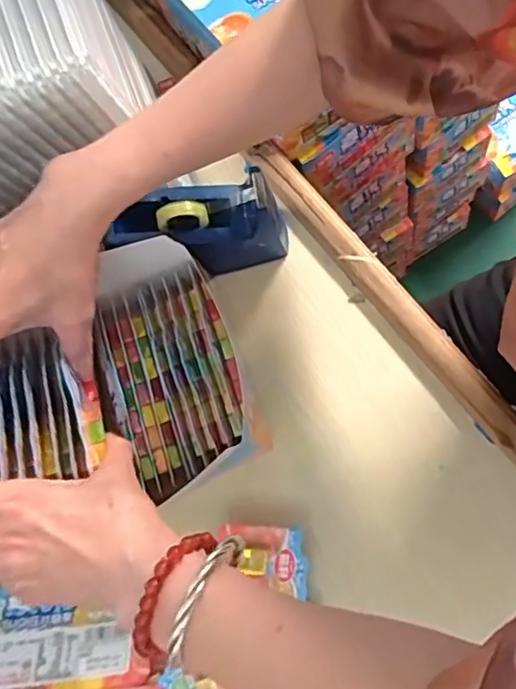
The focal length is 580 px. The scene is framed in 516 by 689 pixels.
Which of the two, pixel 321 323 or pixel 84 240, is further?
pixel 321 323

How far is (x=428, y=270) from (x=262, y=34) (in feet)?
2.80

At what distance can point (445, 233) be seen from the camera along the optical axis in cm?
105.2

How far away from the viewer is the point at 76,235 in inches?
14.27

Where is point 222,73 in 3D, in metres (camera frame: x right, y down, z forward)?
(-0.020, -0.167, 0.345)

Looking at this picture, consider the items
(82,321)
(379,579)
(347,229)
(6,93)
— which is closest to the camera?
(6,93)

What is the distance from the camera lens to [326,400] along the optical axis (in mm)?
483

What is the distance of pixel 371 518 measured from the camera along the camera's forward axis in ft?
1.50

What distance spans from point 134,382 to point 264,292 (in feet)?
0.42

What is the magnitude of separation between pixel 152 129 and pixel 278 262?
18.5cm

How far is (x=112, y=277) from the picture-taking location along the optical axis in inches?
18.12

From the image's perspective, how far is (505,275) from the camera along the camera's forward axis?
1.794ft

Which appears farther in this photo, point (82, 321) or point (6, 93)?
point (82, 321)

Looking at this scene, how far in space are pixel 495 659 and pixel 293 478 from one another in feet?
0.84

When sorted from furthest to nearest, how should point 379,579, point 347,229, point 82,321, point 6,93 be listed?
point 347,229, point 379,579, point 82,321, point 6,93

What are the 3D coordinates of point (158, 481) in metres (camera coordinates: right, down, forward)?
(-0.064, 0.092, 0.451)

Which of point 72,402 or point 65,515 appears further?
point 72,402

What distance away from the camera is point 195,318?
467 mm

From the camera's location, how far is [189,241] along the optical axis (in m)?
0.46

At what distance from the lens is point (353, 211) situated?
747 millimetres

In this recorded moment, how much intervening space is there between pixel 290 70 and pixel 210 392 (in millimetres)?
235

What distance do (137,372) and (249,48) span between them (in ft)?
0.83

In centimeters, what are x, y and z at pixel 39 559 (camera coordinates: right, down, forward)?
(-11.0, 11.0, 36.0)
